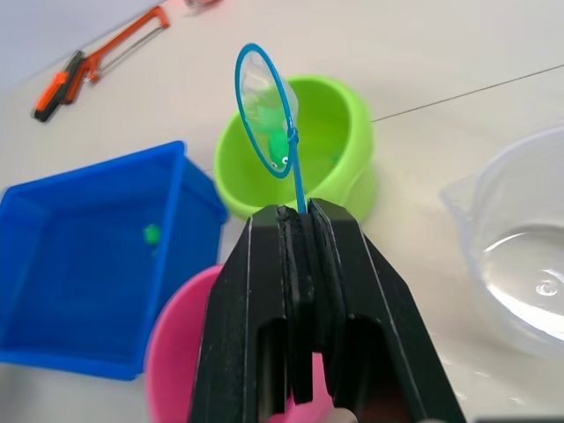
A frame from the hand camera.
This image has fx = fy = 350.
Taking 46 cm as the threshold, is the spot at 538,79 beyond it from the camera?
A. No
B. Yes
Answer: A
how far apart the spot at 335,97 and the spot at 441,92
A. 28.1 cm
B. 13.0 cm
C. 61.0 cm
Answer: B
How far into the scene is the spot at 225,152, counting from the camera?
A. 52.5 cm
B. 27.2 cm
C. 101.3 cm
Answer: B
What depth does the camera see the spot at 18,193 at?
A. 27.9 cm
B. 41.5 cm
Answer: B
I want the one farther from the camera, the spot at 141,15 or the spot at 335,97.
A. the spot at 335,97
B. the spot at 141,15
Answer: B
